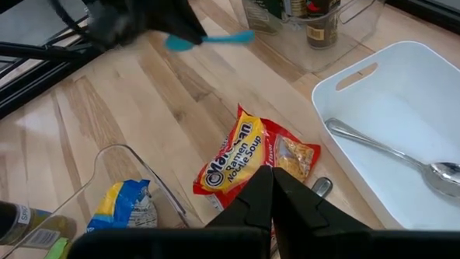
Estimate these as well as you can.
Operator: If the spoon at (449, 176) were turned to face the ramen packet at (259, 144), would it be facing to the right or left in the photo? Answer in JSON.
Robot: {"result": "left"}
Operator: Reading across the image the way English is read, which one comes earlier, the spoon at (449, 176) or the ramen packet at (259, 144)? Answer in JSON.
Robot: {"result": "the ramen packet"}
